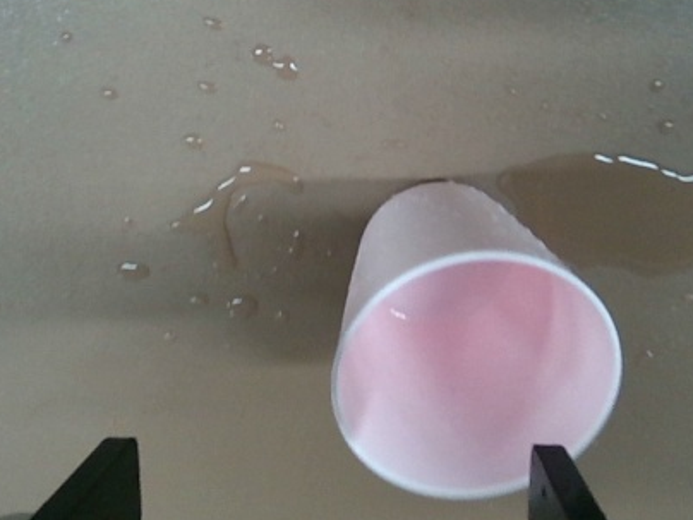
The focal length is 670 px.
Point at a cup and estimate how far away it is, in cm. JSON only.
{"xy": [484, 289], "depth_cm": 25.1}
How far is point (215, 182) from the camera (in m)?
0.237
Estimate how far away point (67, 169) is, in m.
0.232
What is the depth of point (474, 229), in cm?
18.4
